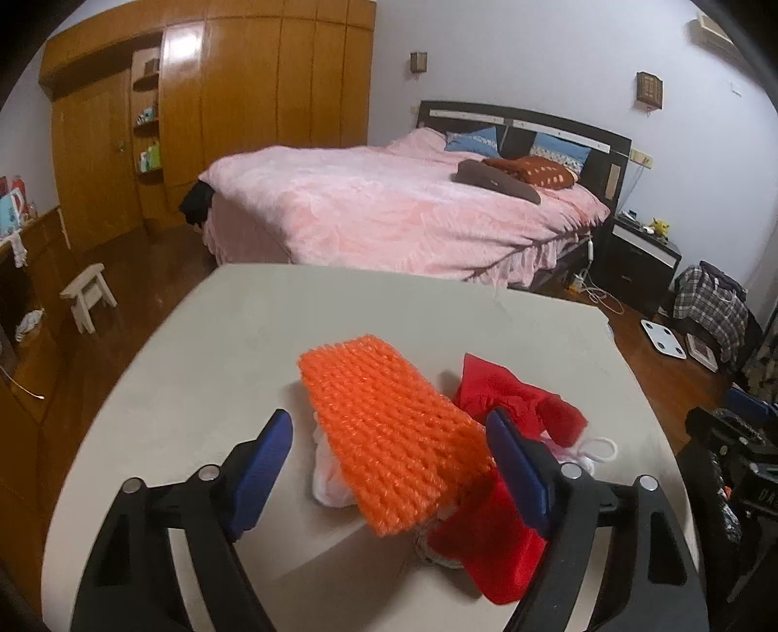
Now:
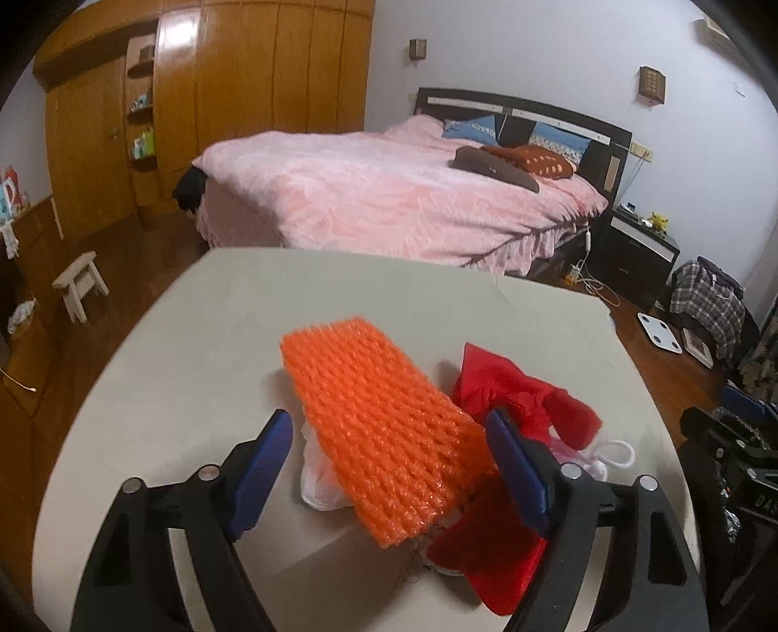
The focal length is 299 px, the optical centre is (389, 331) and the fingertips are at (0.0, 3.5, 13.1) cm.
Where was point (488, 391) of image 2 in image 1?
[486, 397]
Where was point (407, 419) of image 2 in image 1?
[408, 420]
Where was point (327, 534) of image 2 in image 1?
[335, 532]
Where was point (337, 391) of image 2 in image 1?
[346, 399]
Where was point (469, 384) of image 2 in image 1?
[469, 391]
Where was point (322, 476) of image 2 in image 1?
[332, 476]
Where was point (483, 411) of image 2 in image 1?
[481, 413]
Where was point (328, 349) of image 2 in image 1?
[340, 363]
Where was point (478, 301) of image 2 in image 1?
[479, 314]
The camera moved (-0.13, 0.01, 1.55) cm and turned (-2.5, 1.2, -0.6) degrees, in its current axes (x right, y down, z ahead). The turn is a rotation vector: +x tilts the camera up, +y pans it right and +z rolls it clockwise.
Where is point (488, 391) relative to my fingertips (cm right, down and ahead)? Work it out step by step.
In image 1: (486, 397)
Lens distortion: small
With the camera's turn undone = (486, 397) rotated by (2.5, -1.2, 0.6) degrees = (478, 384)
Shift in x = 478 - 488 = -10 px
Pixels from centre = 478 - 389 = 89 px
Depth = (focal length × move right - pixels from centre × move ahead) / shift = (299 × (-0.13) - 89 × 1.55) / (-10) = (-38.87 - 137.95) / (-10) = -176.82 / (-10) = 17.7 cm
Right of the camera ≈ 6.2 cm
Down from the camera ≈ 3.8 cm
Offset = (right, down, depth) - fingertips = (6.2, 3.8, 17.7) - (0.0, 3.5, 13.1) = (6.2, 0.3, 4.6) cm
Would the fingertips close on that exact spot? no
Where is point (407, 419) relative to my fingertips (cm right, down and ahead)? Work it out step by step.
In image 1: (408, 420)
Lens distortion: too large to triangulate
Estimated depth ≈ 13.2 cm
Right of the camera ≈ 0.9 cm
Down from the camera ≈ 4.0 cm
Offset = (right, down, depth) - fingertips = (0.9, 4.0, 13.2) - (0.0, 3.5, 13.1) = (0.9, 0.5, 0.1) cm
Would the fingertips close on that exact spot? yes
